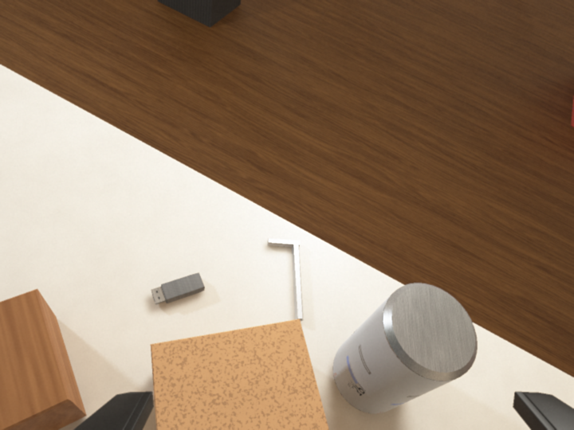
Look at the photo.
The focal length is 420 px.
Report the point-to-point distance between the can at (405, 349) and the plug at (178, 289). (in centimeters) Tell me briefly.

Estimated: 20.4 centimeters.

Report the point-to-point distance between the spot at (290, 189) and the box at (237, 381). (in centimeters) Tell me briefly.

Estimated: 117.5 centimeters.

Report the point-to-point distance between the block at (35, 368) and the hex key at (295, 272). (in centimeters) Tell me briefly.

Estimated: 22.3 centimeters.

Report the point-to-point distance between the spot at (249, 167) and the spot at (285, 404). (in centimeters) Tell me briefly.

Estimated: 121.9 centimeters.

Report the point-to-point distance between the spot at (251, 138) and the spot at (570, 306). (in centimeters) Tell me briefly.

Estimated: 122.5 centimeters.

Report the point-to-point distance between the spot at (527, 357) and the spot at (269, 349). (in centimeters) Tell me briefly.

Estimated: 27.8 centimeters.

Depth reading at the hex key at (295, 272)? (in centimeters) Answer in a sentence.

The depth is 40.9 centimeters.

